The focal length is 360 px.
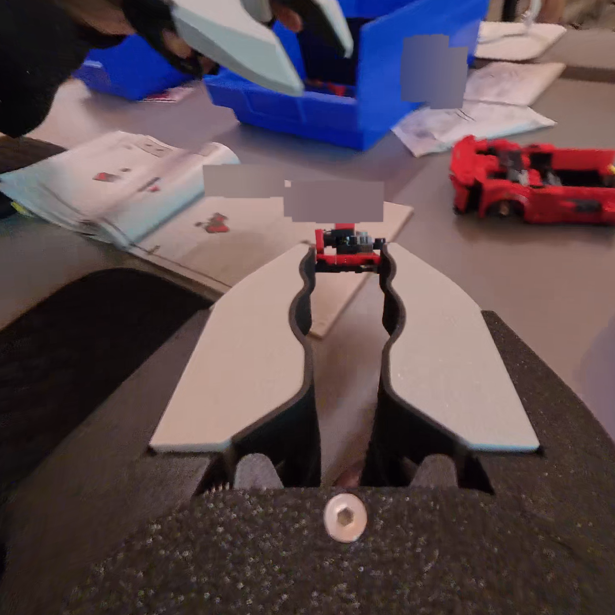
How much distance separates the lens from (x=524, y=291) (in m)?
0.191

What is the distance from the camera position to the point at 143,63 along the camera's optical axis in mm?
507

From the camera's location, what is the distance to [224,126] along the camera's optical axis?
0.422m

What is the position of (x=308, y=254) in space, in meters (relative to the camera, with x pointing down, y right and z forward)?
(-0.018, 0.001, 0.119)

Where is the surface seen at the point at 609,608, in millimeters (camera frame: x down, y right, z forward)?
(35, 36, 41)

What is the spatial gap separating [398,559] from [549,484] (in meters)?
0.028

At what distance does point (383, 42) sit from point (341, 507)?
323 mm

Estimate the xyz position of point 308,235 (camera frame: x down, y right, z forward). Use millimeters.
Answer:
(-55, 2, 261)

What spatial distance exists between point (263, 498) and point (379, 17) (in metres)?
0.625

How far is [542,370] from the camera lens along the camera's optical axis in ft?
0.236

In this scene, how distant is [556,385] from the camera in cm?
6.9

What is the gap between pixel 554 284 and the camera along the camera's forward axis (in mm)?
189

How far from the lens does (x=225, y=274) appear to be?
25.2 cm

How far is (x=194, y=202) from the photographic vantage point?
321 mm

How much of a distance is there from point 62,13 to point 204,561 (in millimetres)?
286

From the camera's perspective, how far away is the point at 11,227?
352mm

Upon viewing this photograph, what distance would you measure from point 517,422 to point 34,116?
1.111 feet
